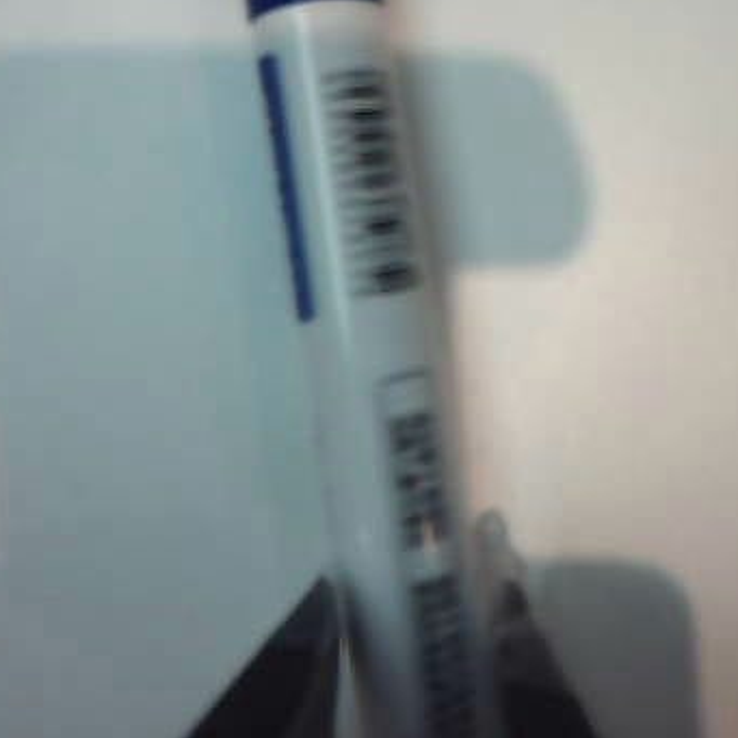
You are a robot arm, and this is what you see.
**Does the direction the gripper faces take it within 1 inch of the dark strip at (269, 70)?**
no

**What advance is still needed to bring the fingertips level with the dark strip at (269, 70)? Reply in plain English.**
In the gripper's forward direction, the gap from the tips to the dark strip at (269, 70) measures 1.4 inches.

